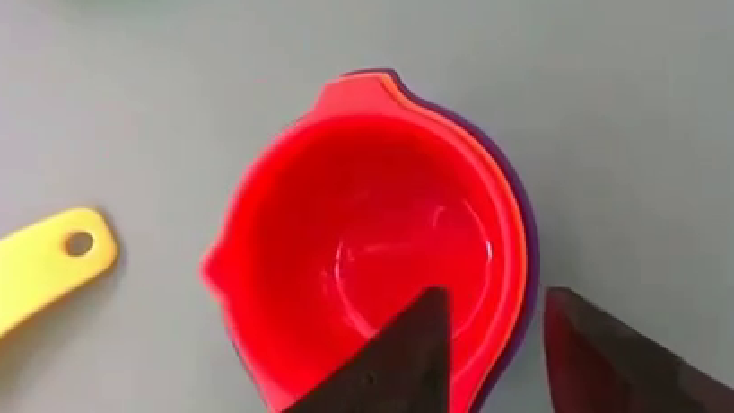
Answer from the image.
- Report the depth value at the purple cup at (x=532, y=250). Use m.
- Approximately 0.132 meters.
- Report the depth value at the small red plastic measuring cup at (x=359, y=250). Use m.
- Approximately 0.172 meters.
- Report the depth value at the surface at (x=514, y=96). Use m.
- Approximately 0.190 meters.
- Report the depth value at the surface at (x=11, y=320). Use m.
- Approximately 0.233 meters.
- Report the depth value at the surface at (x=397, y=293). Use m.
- Approximately 0.170 meters.
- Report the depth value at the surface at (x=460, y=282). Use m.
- Approximately 0.160 meters.
